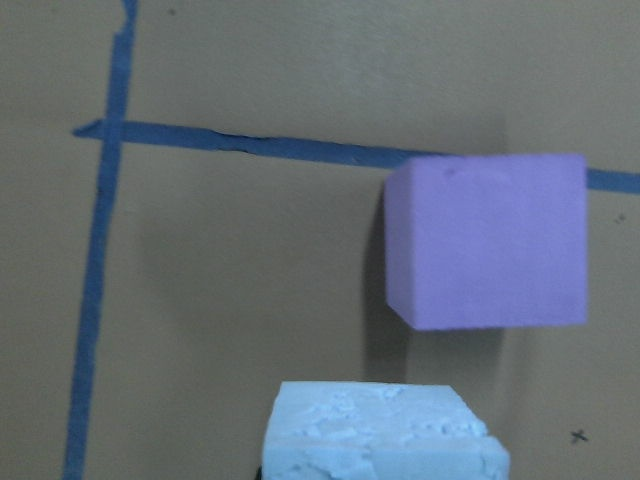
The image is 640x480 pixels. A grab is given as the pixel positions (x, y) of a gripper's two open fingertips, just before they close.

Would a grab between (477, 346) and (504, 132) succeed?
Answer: Yes

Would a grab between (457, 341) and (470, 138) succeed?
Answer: Yes

